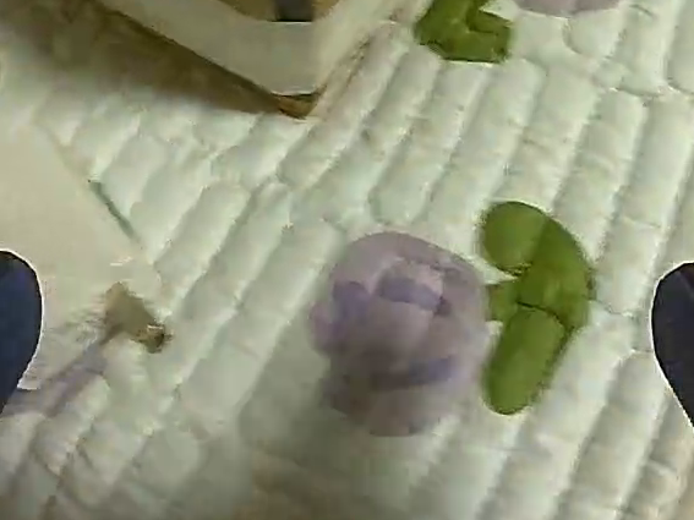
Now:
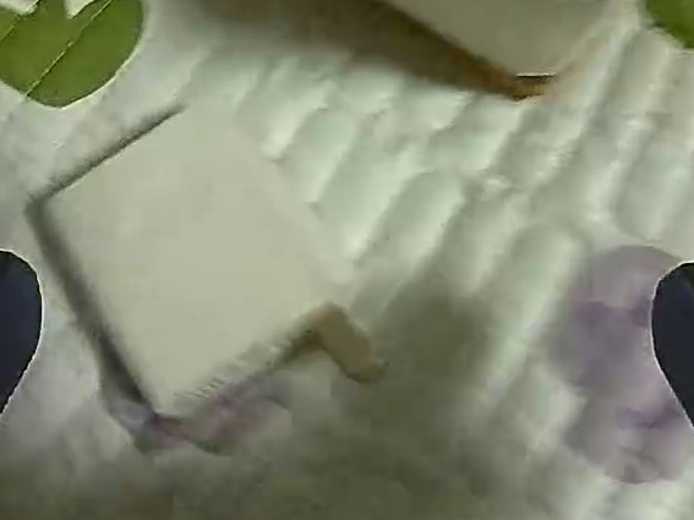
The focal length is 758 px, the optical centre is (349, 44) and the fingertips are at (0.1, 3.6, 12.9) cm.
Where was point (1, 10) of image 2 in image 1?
out of view
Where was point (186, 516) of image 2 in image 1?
[33, 468]
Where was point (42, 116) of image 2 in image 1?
out of view
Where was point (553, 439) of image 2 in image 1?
[315, 399]
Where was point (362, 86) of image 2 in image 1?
[167, 115]
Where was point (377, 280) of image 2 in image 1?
[174, 274]
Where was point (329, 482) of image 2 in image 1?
[140, 439]
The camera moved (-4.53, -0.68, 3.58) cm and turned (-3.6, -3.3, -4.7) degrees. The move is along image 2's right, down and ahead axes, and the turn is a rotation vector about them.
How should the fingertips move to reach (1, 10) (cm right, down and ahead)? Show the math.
Match in image 1: out of view, so can't triangulate
Estimated depth ≈ 18.4 cm
Right of the camera ≈ -9.1 cm
Down from the camera ≈ -0.9 cm
Offset = (right, down, depth) − fingertips = (-9.1, -0.9, 18.4) − (0.1, 3.6, 12.9) = (-9.2, -4.5, 5.5) cm
Would the fingertips close on that exact spot? no
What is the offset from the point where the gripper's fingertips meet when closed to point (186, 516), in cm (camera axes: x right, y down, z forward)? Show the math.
Match in image 1: (33, 468)
Lens distortion: significant, but it mostly cancels in the depth
Without the rotation = (33, 468) rotated by (3.6, 3.3, 4.7) degrees = (62, 375)
Disparity in y = 375 − 516 = -141 px
Pixels from centre = 375 − 44 = 331 px
Depth = (focal length × move down − pixels from centre × move ahead) / disparity = (758 × (-0.68) − 331 × 3.58) / (-141) = (-515.44 − 1184.98) / (-141) = -1700.42 / (-141) = 12.1 cm
Right of the camera ≈ -3.1 cm
Down from the camera ≈ 9.0 cm
Offset = (right, down, depth) − fingertips = (-3.1, 9.0, 12.1) − (0.1, 3.6, 12.9) = (-3.2, 5.4, -0.8) cm
Would the fingertips close on that exact spot? no
